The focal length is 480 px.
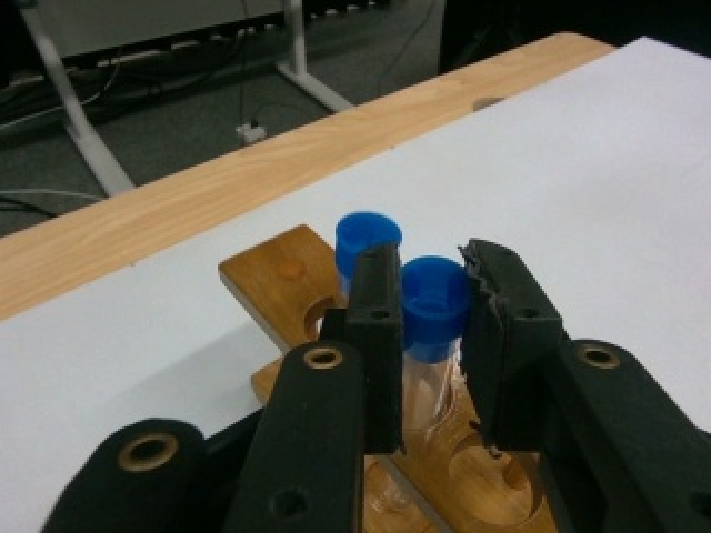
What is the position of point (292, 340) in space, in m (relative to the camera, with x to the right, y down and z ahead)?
(-0.018, 0.022, 0.141)

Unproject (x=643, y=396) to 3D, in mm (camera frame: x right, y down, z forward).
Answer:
(37, 17, 60)

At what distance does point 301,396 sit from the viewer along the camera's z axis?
0.209ft

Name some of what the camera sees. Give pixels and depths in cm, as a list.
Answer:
- blue-capped tube [432,303]: 9.3 cm
- rack [305,292]: 15.5 cm

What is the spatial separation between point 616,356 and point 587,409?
0.046ft

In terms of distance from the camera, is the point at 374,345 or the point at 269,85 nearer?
the point at 374,345

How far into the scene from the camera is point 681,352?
0.239 meters

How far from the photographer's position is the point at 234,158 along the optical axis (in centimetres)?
39.5

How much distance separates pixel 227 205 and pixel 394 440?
0.299 m

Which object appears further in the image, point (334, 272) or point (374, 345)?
point (334, 272)

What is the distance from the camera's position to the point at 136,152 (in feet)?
4.898

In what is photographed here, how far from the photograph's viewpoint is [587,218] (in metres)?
0.314

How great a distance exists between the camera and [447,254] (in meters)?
0.290

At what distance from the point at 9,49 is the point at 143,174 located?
2.525ft

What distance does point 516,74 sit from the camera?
0.514 m

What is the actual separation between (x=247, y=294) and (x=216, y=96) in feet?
5.770

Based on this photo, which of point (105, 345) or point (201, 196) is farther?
point (201, 196)

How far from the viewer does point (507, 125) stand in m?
0.400
